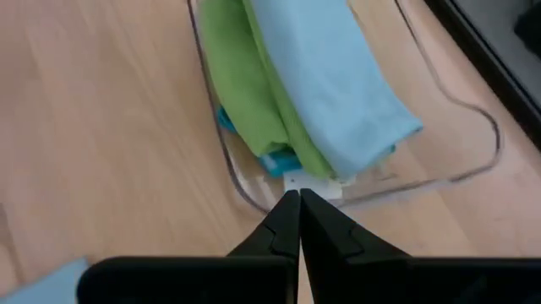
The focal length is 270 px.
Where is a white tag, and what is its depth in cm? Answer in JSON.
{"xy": [299, 180], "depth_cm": 23.6}
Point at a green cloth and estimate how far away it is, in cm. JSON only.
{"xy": [248, 87], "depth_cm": 20.8}
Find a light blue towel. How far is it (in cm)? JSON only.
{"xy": [357, 119], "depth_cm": 18.5}
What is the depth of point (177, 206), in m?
0.21
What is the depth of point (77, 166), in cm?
20.7
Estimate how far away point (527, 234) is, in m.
0.28
